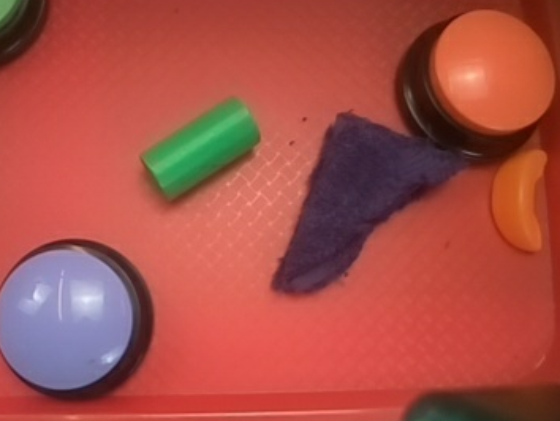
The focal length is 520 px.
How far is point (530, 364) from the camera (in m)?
0.32
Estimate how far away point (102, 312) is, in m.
0.28
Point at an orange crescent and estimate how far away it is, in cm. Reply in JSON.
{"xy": [518, 198], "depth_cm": 32.1}
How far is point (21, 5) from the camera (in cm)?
30.8
